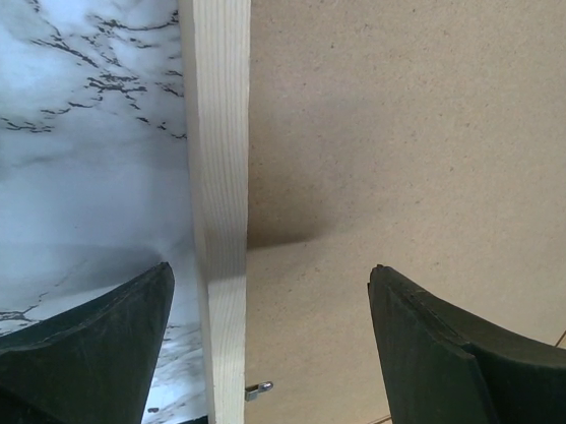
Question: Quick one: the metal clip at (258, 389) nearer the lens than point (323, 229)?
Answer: no

